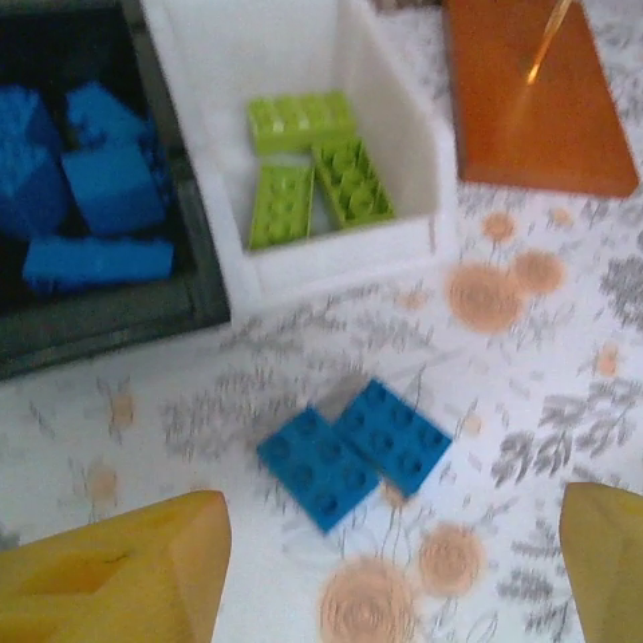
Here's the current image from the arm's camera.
check: width of the lime green lego at pixel [287, 123] < 2 cm? Write 1 for yes and 0 for no.

0

Please tell me the depth of the lime green lego at pixel [287, 123] as seen from the camera.

31.2 cm

What's the camera depth reading for the white bin?

31.0 cm

Work out how long the lime green lego at pixel [287, 123] is.

6.3 cm

